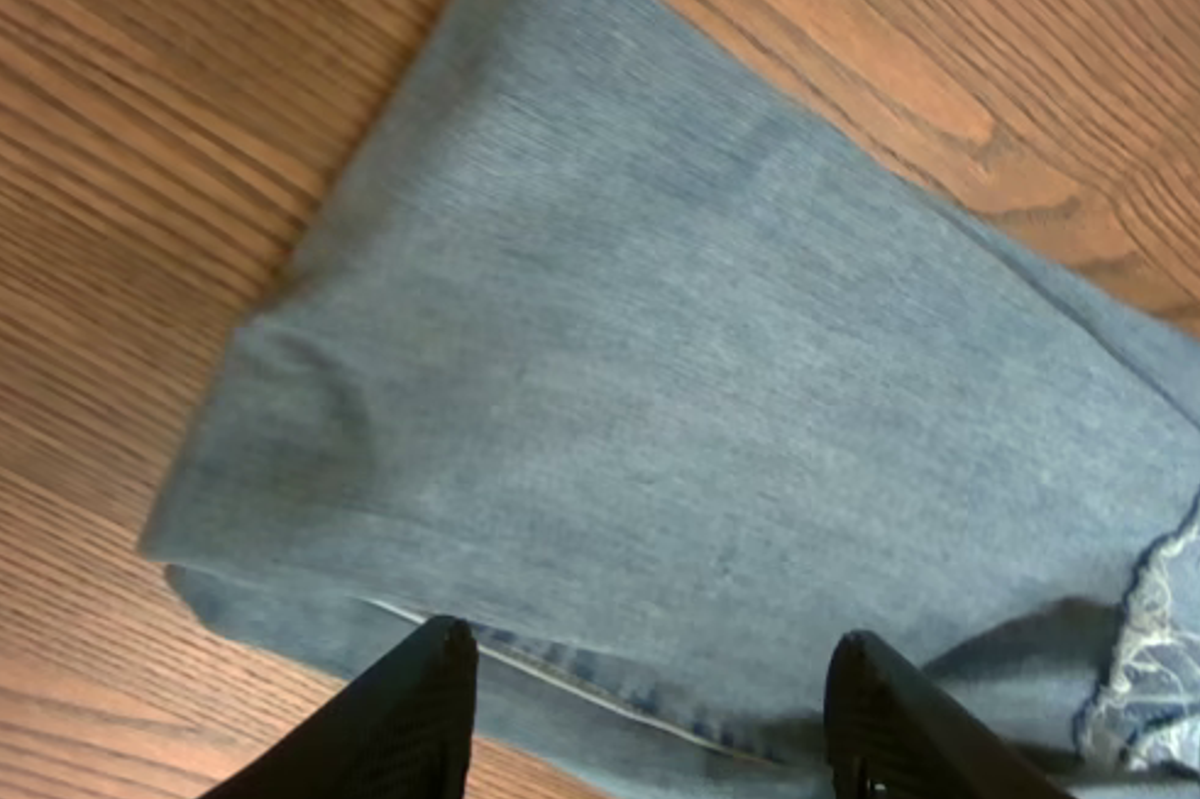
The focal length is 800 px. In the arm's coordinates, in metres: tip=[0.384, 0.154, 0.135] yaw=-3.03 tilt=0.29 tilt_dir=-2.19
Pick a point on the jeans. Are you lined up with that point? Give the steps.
Jeans: pixel (663, 404)
Going straight down, the gripper lands at: (559, 377)
Error right in the picture ≈ 0.030 m
Error up in the picture ≈ -0.009 m
Picture right, in the arm's axes = (cos(yaw), sin(yaw)) = (cos(-3.03), sin(-3.03)) = (-0.994, -0.111)
Picture up, in the arm's axes = (-sin(yaw), cos(yaw)) = (0.111, -0.994)
Move = error right × picture right + error up × picture up = 0.030 × (-0.994, -0.111) + (-0.009) × (0.111, -0.994) = (-0.031, 0.006) m
Target = tip + move = (0.384, 0.154) + (-0.031, 0.006) = (0.353, 0.160) m
Length of the move = √((-0.031)² + 0.006²) = 0.032 m
Lined up (within 0.02 m)? 0.032 ≥ 0.02, so no
